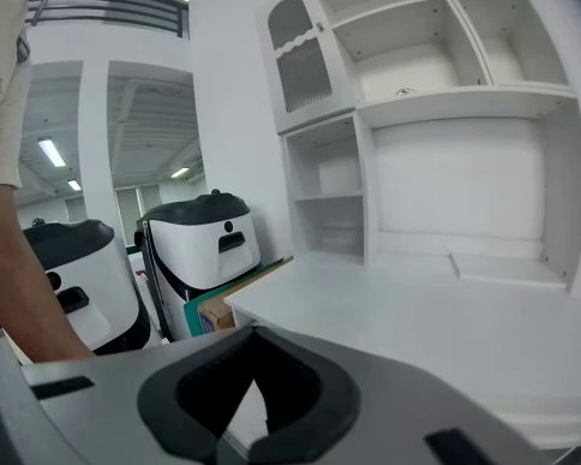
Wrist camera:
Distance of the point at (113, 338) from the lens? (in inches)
The camera is 14.2in from the point at (113, 338).

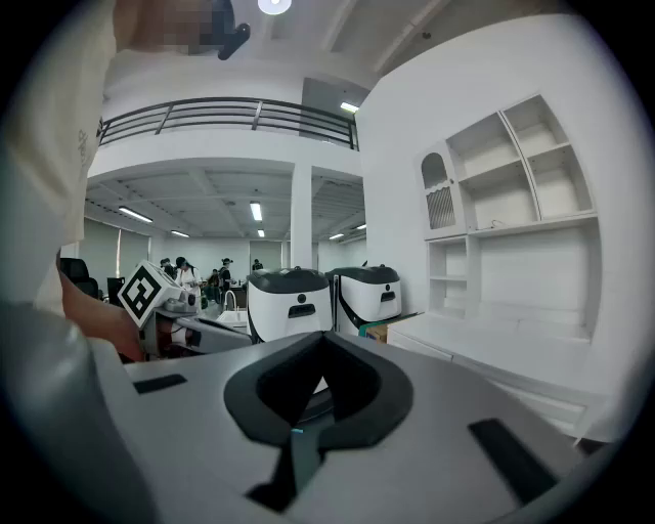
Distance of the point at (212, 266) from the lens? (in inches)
The camera is 207.0in from the point at (212, 266).

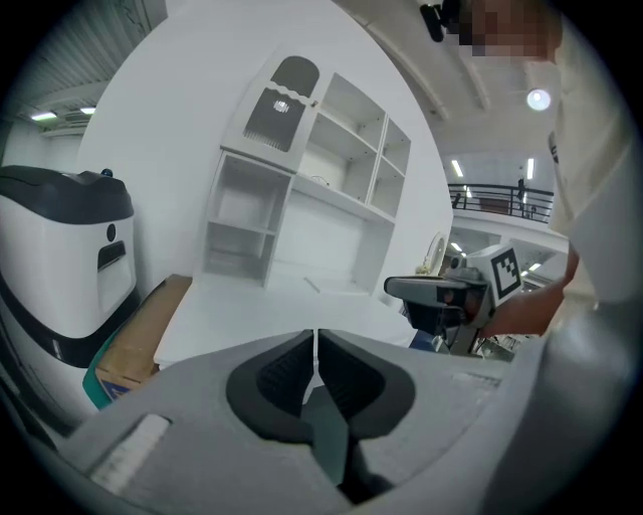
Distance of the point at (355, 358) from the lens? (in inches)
The camera is 2.5in from the point at (355, 358).

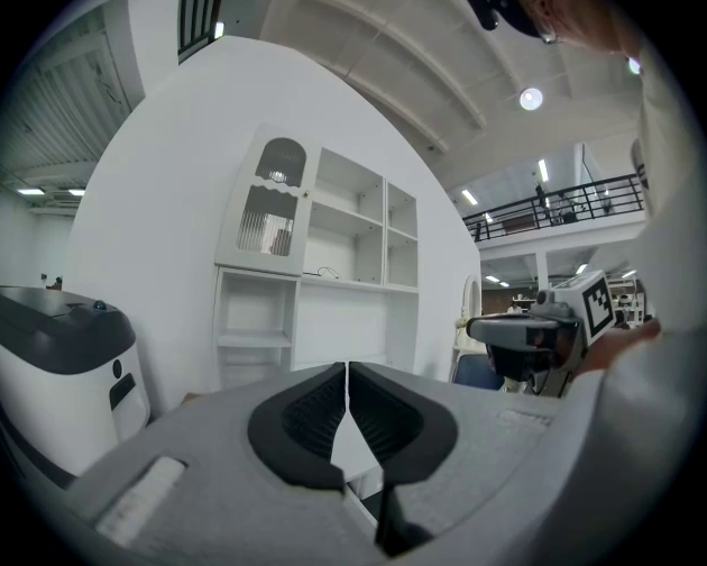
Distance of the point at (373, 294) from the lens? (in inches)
The camera is 43.0in from the point at (373, 294).

